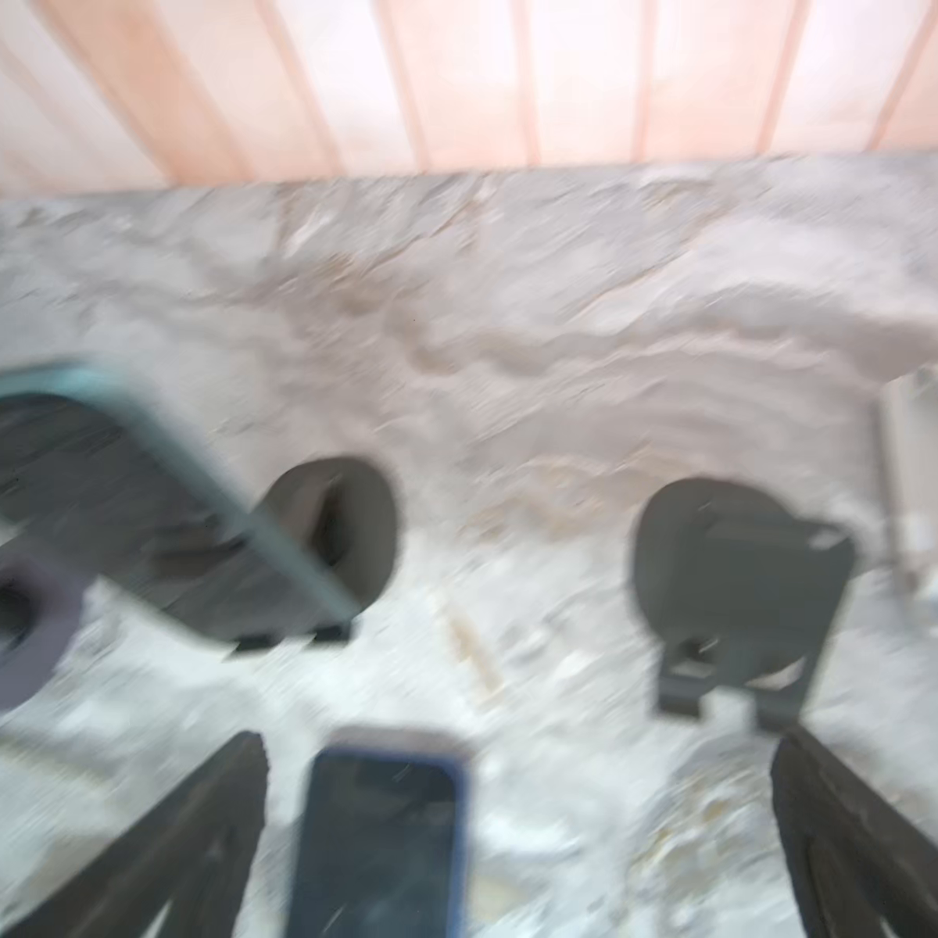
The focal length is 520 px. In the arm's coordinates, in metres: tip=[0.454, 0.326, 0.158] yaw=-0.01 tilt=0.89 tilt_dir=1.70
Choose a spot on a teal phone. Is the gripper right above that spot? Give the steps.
Teal phone: at (41, 441)
Where the gripper would land: (568, 727)
Gap right in the picture ≈ -0.114 m
Gap up in the picture ≈ 0.064 m
Picture right, in the arm's axes = (cos(yaw), sin(yaw)) = (cos(-0.01), sin(-0.01)) = (1.000, -0.010)
Picture up, in the arm's axes = (-sin(yaw), cos(yaw)) = (0.010, 1.000)
Move = gap right × picture right + gap up × picture up = -0.114 × (1.000, -0.010) + 0.064 × (0.010, 1.000) = (-0.113, 0.065) m
Goal = tip + move = (0.454, 0.326) + (-0.113, 0.065) = (0.341, 0.391) m
Distance to move = √((-0.113)² + 0.065²) = 0.130 m
Lined up (within 0.02 m)? 0.130 ≥ 0.02, so no
